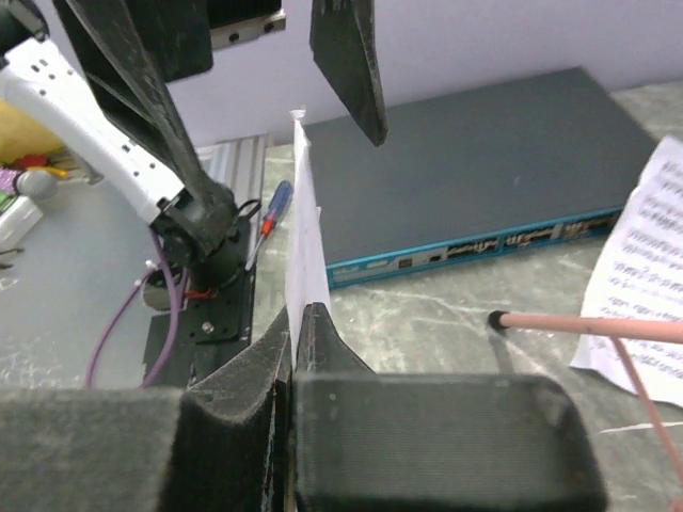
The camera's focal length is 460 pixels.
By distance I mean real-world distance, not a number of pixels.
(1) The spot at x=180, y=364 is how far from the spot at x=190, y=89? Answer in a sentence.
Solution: The spot at x=180, y=364 lies at a distance from the spot at x=190, y=89 of about 43.6 centimetres.
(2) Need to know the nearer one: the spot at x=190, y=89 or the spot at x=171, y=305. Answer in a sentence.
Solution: The spot at x=190, y=89 and the spot at x=171, y=305 differ in depth, and the closer of them is the spot at x=171, y=305.
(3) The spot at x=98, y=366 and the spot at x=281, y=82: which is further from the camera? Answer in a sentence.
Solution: Measured from the camera, the farther of the spot at x=98, y=366 and the spot at x=281, y=82 is the spot at x=281, y=82.
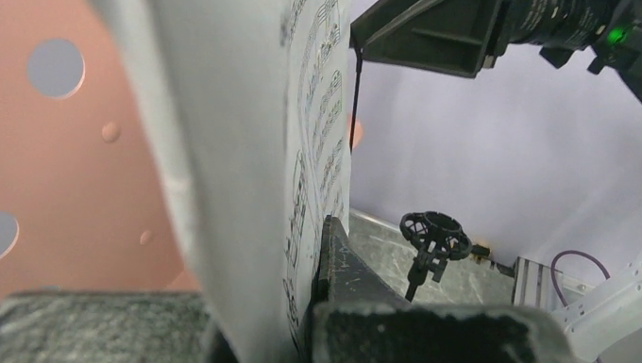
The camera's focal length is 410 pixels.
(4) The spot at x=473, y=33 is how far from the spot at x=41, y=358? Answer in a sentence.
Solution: The spot at x=473, y=33 lies at a distance from the spot at x=41, y=358 of about 28.4 centimetres.
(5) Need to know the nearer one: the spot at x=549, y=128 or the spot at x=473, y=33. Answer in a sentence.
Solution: The spot at x=549, y=128 and the spot at x=473, y=33 differ in depth, and the closer of them is the spot at x=473, y=33.
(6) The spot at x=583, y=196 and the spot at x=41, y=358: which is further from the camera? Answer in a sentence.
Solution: Measured from the camera, the farther of the spot at x=583, y=196 and the spot at x=41, y=358 is the spot at x=583, y=196.
